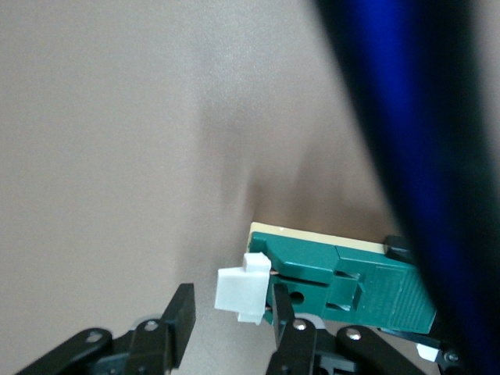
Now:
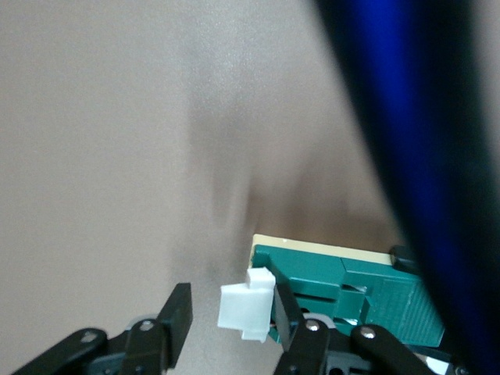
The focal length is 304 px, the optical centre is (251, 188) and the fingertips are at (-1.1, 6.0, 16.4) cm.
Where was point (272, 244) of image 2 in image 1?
[269, 231]
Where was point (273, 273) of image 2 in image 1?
[269, 258]
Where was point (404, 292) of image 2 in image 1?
[396, 279]
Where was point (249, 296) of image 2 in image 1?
[245, 279]
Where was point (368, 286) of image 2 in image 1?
[361, 273]
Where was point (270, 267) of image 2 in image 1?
[267, 252]
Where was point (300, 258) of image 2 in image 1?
[296, 245]
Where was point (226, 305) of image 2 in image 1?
[223, 288]
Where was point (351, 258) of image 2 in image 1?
[345, 247]
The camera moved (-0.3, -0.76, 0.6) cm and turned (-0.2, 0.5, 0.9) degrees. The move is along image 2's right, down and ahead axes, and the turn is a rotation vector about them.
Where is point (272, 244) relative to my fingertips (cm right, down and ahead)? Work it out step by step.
Same point in image 1: (269, 231)
Lens distortion: small
With the camera's turn undone = (269, 231) rotated by (0.2, -0.5, -0.9) degrees = (267, 230)
Shift in y = 230 - 244 = -14 px
Pixels from centre = 230 - 188 = 42 px
Depth = (focal length * move down - pixels from centre * move ahead) / shift = (304 * (-0.76) - 42 * 0.6) / (-14) = (-231.04 - 25.2) / (-14) = -256.24 / (-14) = 18.3 cm
Right of the camera = (x - centre x) * depth / focal length = (272 - 251) * 18.3 / 304 = 1.3 cm
Down from the camera = (y - centre y) * depth / focal length = (244 - 188) * 18.3 / 304 = 3.4 cm
From the fingertips = (right, down, depth) - fingertips = (1.3, 3.4, 18.3) - (-1.1, 6.0, 16.4) = (2.4, -2.6, 1.9) cm
Between the fingers? no
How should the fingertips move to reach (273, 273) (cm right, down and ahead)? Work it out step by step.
Same point in image 1: (269, 258)
Lens distortion: small
With the camera's turn undone = (269, 258) rotated by (0.2, -0.5, -0.9) degrees = (267, 257)
Shift in y = 257 - 273 = -16 px
Pixels from centre = 257 - 188 = 69 px
Depth = (focal length * move down - pixels from centre * move ahead) / shift = (304 * (-0.76) - 69 * 0.6) / (-16) = (-231.04 - 41.4) / (-16) = -272.44 / (-16) = 17.0 cm
Right of the camera = (x - centre x) * depth / focal length = (273 - 251) * 17.0 / 304 = 1.2 cm
Down from the camera = (y - centre y) * depth / focal length = (273 - 188) * 17.0 / 304 = 4.8 cm
From the fingertips = (right, down, depth) - fingertips = (1.2, 4.8, 17.0) - (-1.1, 6.0, 16.4) = (2.3, -1.2, 0.6) cm
Between the fingers? maybe
